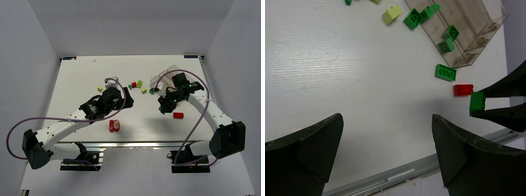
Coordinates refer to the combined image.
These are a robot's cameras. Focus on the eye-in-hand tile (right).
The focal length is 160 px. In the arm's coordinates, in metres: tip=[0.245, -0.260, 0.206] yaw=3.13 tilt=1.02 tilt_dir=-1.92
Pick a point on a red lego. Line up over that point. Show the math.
Red lego: pixel (463, 89)
Going straight down, the gripper lands at: (343, 111)
Error right in the picture ≈ 0.317 m
Error up in the picture ≈ 0.060 m
Picture right, in the arm's axes = (cos(yaw), sin(yaw)) = (cos(3.13), sin(3.13)) = (-1.000, 0.012)
Picture up, in the arm's axes = (-sin(yaw), cos(yaw)) = (-0.012, -1.000)
Move = error right × picture right + error up × picture up = 0.317 × (-1.000, 0.012) + 0.060 × (-0.012, -1.000) = (-0.318, -0.056) m
New position = tip + move = (0.245, -0.260) + (-0.318, -0.056) = (-0.073, -0.316) m
Distance to move = √((-0.318)² + (-0.056)²) = 0.323 m
Lined up before moving (within 0.02 m)? 0.323 ≥ 0.02, so no
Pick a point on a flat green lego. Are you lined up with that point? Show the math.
Flat green lego: pixel (445, 72)
Going straight down, the gripper lands at: (343, 111)
Error right in the picture ≈ 0.256 m
Error up in the picture ≈ 0.102 m
Picture right, in the arm's axes = (cos(yaw), sin(yaw)) = (cos(3.13), sin(3.13)) = (-1.000, 0.012)
Picture up, in the arm's axes = (-sin(yaw), cos(yaw)) = (-0.012, -1.000)
Move = error right × picture right + error up × picture up = 0.256 × (-1.000, 0.012) + 0.102 × (-0.012, -1.000) = (-0.257, -0.099) m
New position = tip + move = (0.245, -0.260) + (-0.257, -0.099) = (-0.012, -0.359) m
Distance to move = √((-0.257)² + (-0.099)²) = 0.275 m
Lined up (within 0.02 m)? 0.275 ≥ 0.02, so no
